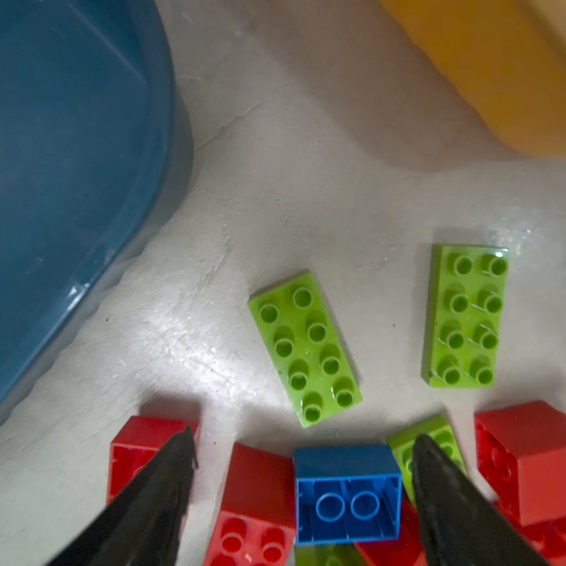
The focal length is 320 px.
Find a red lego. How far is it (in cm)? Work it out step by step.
Pixel: (255, 529)
Opposite edges: (221, 504), (296, 523)
Size in the image = sqrt((296 - 221)^2 + (523 - 504)^2) = 77 px
Real size: about 3.1 cm
Distance = focal length * real size / size in the image = 320 * 3.1 / 77 = 12.9 cm
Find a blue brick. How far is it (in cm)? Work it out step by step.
Pixel: (346, 478)
Opposite edges: (297, 497), (401, 492)
Size in the image = sqrt((401 - 297)^2 + (497 - 492)^2) = 104 px
Real size: about 4.7 cm
Distance = focal length * real size / size in the image = 320 * 4.7 / 104 = 14.5 cm
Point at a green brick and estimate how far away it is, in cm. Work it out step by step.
Pixel: (289, 313)
Opposite edges: (278, 285), (334, 414)
Size in the image = sqrt((334 - 278)^2 + (414 - 285)^2) = 141 px
Real size: about 6.2 cm
Distance = focal length * real size / size in the image = 320 * 6.2 / 141 = 14.1 cm
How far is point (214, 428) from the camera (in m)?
0.156
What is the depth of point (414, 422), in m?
0.166
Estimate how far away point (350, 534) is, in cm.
14.1
